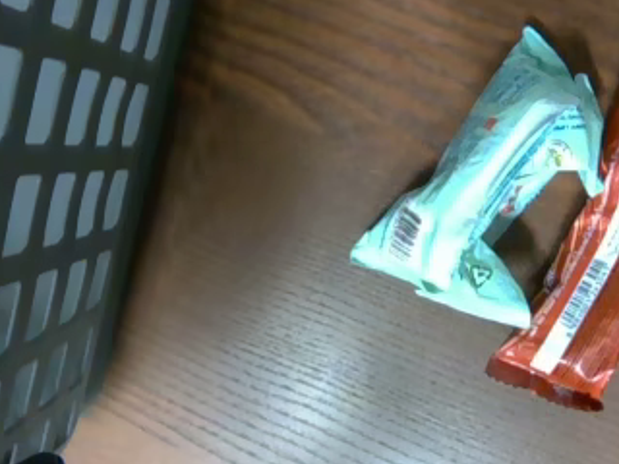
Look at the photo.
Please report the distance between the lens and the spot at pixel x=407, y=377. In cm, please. Depth: 30cm.
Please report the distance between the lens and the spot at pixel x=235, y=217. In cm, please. Depth: 32cm.
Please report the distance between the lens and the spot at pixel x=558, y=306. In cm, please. Depth: 25cm.
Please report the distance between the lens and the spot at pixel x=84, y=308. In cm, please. Depth: 27cm.
